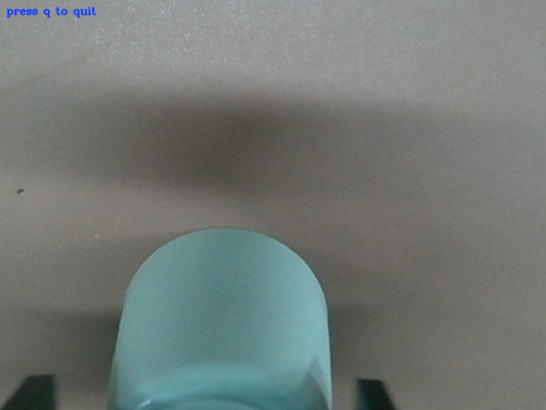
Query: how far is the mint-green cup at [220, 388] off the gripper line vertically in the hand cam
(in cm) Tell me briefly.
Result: 1.9 cm up relative to the gripper axis.
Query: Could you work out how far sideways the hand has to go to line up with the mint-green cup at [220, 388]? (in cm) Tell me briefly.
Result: From here, 0.4 cm to the right.
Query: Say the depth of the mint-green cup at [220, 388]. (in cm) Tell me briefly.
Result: It's roughly 13.0 cm from the lens.
